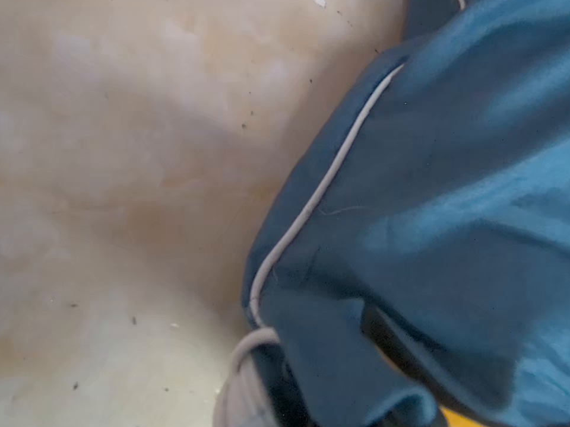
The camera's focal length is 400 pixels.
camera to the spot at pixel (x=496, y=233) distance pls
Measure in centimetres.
11 centimeters
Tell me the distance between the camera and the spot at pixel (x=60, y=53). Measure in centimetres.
16 centimeters
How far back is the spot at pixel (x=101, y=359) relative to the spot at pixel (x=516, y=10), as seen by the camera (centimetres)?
3 centimeters
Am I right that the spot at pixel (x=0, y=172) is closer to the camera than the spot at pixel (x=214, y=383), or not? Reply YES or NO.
YES
